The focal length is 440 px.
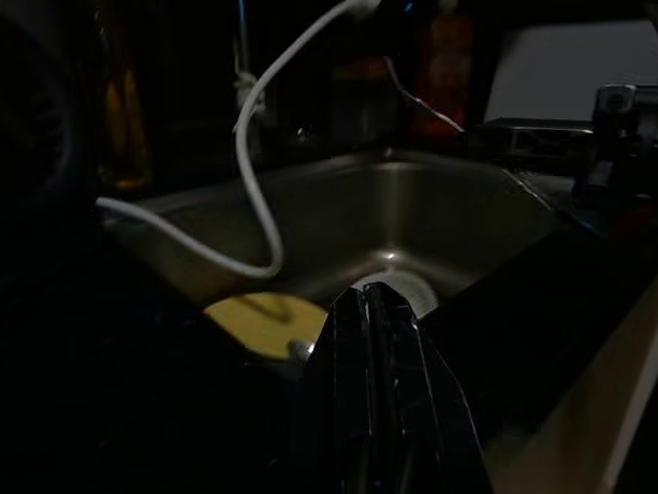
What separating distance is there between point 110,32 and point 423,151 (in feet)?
1.582

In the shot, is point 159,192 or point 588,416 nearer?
point 588,416

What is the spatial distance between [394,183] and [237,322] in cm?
34.6

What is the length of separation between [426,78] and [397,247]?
28.9cm

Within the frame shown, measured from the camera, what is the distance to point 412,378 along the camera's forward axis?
0.239ft

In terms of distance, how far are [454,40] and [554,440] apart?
0.686 meters

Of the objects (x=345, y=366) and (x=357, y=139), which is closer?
(x=345, y=366)

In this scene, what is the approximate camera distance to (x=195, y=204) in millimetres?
522

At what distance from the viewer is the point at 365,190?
69.9 centimetres

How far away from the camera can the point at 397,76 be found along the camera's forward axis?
0.746 m

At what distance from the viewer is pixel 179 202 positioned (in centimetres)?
51.5

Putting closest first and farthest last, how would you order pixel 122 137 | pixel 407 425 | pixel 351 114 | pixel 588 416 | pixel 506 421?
1. pixel 407 425
2. pixel 506 421
3. pixel 588 416
4. pixel 122 137
5. pixel 351 114

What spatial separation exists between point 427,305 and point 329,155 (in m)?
0.290

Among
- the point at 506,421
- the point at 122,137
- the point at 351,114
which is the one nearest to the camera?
the point at 506,421

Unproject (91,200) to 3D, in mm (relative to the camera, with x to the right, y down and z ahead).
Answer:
(-188, -37, 342)

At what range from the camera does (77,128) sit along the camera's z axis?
1.028ft

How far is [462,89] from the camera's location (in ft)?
2.378

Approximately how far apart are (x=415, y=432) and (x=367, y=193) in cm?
65.0

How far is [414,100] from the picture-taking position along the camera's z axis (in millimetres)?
767

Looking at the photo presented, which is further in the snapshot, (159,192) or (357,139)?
(357,139)

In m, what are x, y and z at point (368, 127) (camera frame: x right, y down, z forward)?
(0.067, -0.204, 0.737)

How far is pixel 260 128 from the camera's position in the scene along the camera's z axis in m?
0.608

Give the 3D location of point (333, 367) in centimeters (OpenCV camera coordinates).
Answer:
(0.1, 2.1, 7.7)
